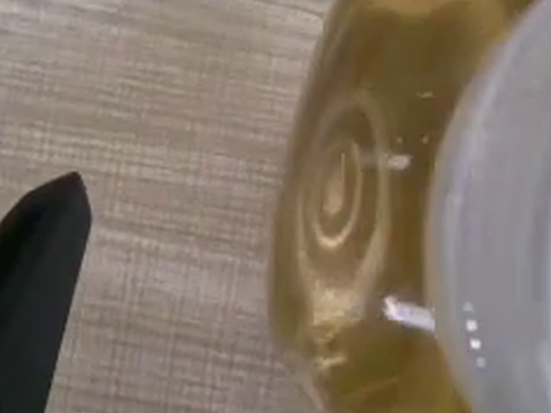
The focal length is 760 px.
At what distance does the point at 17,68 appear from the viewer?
19.6 centimetres

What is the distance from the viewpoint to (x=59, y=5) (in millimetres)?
196

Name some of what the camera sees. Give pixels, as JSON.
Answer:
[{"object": "bottle", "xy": [380, 261]}]

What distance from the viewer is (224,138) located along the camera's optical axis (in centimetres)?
19.4

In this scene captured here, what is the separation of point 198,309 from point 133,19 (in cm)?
7.5

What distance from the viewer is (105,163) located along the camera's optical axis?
0.195 meters

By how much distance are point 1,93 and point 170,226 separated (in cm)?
5.4

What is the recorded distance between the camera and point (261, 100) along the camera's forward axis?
193mm

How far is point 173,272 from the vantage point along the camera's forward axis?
0.194m

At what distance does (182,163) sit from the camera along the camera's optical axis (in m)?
0.194

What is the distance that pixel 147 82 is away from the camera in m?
0.195

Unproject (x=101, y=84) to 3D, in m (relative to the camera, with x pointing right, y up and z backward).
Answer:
(-0.043, 0.031, -0.195)

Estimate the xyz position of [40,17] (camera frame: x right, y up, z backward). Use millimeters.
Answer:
(-59, 48, -196)
